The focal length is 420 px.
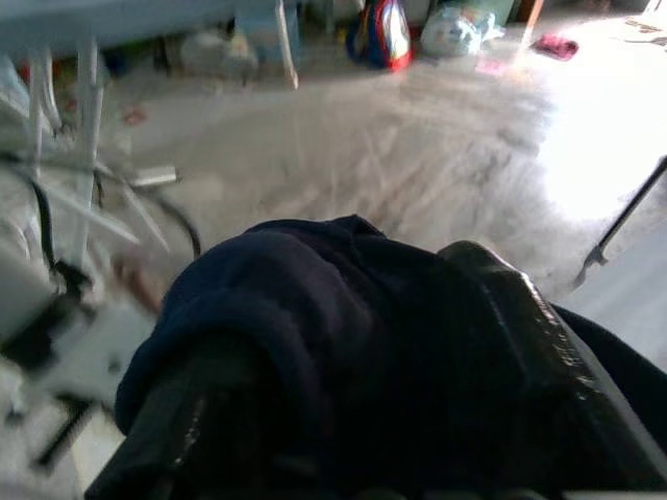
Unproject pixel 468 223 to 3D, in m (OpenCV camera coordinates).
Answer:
(0.399, -0.065, 1.241)

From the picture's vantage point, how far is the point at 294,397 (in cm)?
6.7

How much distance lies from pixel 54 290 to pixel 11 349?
1.63 inches

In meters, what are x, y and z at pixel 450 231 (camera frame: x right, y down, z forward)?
(0.339, -0.039, 1.215)

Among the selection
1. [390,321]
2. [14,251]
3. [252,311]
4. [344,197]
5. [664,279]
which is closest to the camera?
[252,311]

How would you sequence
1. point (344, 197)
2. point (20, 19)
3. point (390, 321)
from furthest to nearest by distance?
point (344, 197), point (20, 19), point (390, 321)

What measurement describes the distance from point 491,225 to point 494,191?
0.166m

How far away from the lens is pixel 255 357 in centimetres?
6.3

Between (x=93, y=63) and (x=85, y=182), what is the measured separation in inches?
13.47

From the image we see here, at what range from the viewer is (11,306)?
0.251 metres

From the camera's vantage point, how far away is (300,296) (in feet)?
0.216

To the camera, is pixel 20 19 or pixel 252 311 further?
pixel 20 19

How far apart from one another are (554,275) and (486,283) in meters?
1.190

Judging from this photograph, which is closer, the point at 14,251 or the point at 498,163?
the point at 14,251

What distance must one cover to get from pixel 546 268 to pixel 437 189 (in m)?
0.404

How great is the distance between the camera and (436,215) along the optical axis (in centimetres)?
126.1

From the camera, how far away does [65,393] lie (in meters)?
0.262

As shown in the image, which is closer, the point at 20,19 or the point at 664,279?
the point at 20,19

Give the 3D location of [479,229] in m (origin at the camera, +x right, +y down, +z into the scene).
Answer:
(0.427, -0.046, 1.225)

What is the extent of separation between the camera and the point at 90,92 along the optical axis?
0.638 metres

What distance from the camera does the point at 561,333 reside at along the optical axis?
62 mm

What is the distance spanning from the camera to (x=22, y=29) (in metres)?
0.413
